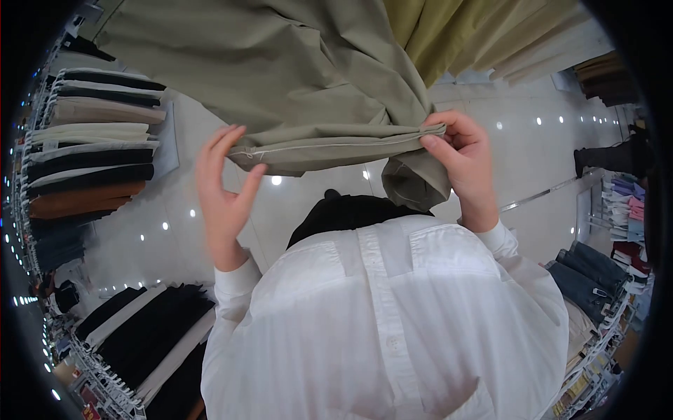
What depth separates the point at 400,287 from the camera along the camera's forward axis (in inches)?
6.85

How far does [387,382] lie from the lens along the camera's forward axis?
120 mm

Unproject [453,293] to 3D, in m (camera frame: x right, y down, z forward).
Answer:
(0.099, 0.062, 0.151)

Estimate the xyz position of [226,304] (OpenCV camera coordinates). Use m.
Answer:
(-0.167, 0.135, 0.289)

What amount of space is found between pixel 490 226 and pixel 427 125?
169 mm

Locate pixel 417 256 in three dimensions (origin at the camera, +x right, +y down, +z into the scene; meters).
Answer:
(0.073, 0.033, 0.175)

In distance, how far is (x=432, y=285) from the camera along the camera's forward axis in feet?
0.527

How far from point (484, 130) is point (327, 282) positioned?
21.4 centimetres

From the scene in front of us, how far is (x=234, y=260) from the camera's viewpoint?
25.6 centimetres

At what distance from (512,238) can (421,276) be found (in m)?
0.237

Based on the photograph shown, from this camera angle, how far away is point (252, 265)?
1.029 feet

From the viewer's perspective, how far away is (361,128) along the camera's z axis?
18.3 centimetres

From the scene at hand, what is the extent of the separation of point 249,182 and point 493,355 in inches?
10.96

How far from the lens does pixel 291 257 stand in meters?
0.205

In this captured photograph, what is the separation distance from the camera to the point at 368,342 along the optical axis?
0.475 feet

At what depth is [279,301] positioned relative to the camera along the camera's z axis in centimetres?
18.2
